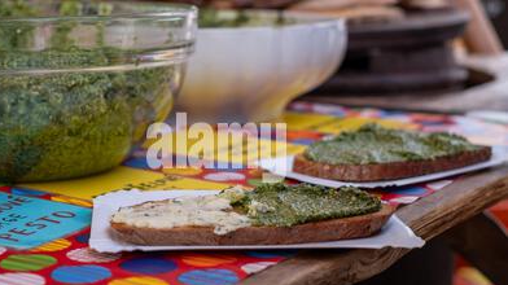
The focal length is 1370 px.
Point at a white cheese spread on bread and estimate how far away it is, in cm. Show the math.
Position in the image: (185, 214)
Endpoints: (113, 215), (246, 216)
Apparent size = √((246 - 113)² + (216 - 215)²) = 133 px
True size ≈ 7.5 cm
Distance = focal length · true size / apparent size = 1370 · 7.5 / 133 = 77.3 cm
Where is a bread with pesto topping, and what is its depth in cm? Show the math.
Position in the image: (254, 218)
Endpoints: (112, 226), (392, 210)
Apparent size = √((392 - 112)² + (226 - 210)²) = 280 px
True size ≈ 15.6 cm
Distance = focal length · true size / apparent size = 1370 · 15.6 / 280 = 76.3 cm
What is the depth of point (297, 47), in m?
1.16
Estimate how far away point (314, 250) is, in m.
0.76
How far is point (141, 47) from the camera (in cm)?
93.5
